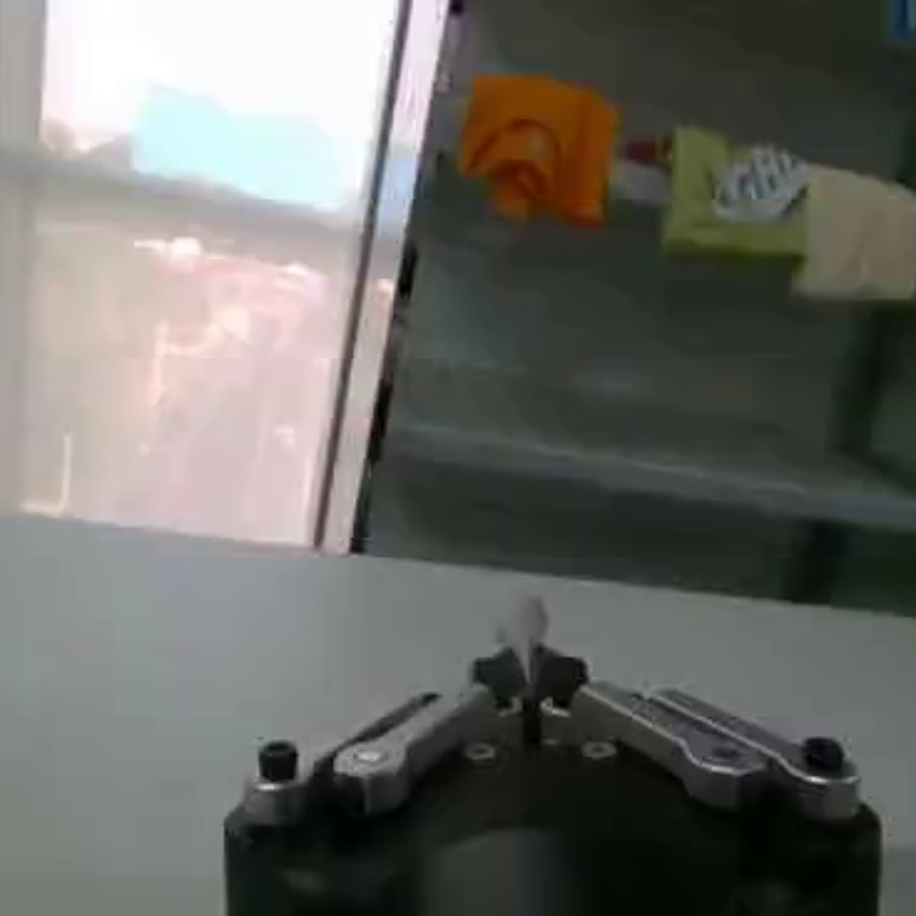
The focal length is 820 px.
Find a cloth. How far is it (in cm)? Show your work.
Position in the image: (536, 125)
Edge pixels: (460, 139), (611, 160)
Size in pixels = sqrt((611 - 460)^2 + (160 - 139)^2) = 152 px
Physical size: about 18.0 cm
Distance from the camera = focal length * physical size / size in pixels = 820 * 18.0 / 152 = 97.1 cm
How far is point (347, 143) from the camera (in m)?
1.450
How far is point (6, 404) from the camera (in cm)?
151.1
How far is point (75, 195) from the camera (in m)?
1.429
